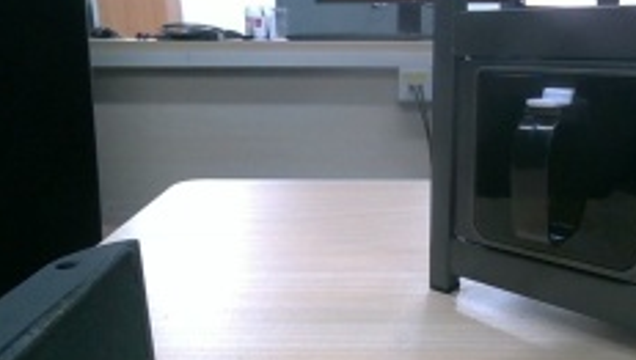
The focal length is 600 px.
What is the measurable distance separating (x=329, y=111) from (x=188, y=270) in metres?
1.269

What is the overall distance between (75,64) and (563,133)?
1231 mm

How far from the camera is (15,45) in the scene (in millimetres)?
1300

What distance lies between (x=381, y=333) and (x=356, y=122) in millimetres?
1349

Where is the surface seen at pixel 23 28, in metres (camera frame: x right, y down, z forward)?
(-0.593, -0.305, 1.293)

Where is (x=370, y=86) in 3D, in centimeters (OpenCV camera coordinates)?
(14.1, -24.3, 157.9)

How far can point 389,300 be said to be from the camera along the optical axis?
1.027 ft

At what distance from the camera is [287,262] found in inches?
14.65

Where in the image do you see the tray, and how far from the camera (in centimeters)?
[601,169], 24.6 centimeters

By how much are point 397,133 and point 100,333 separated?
1544 mm

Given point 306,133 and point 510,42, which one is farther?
point 306,133

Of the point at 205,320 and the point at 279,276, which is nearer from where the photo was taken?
the point at 205,320

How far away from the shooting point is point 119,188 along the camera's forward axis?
5.535 feet

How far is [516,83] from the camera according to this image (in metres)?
0.268

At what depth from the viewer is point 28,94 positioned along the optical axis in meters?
1.315

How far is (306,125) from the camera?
1616 mm

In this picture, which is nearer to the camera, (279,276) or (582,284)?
(582,284)

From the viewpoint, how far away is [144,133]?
1650mm
